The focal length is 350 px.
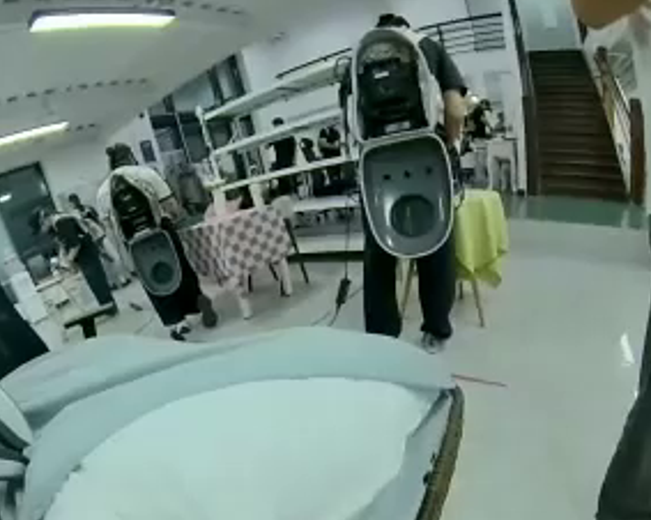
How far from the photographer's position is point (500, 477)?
98.5cm

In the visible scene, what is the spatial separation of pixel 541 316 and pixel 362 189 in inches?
56.56

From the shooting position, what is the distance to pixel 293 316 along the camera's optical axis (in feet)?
8.337

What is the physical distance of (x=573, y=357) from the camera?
5.166ft

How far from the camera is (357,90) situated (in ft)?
4.599

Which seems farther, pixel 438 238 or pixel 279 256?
pixel 279 256

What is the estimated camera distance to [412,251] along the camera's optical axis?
134.2cm

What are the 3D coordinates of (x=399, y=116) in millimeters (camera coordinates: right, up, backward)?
(283, 551, -1388)

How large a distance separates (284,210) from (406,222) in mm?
1766

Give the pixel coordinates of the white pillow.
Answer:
(210,463)

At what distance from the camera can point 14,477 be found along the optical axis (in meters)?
0.137

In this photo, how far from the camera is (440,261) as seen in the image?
1.615 meters

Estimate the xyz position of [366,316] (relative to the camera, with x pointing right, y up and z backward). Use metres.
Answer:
(0.204, -0.264, -1.693)

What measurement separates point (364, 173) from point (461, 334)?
1082mm

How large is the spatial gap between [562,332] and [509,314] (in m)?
0.335

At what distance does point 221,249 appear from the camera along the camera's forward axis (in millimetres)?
2456

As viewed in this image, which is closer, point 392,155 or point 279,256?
point 392,155
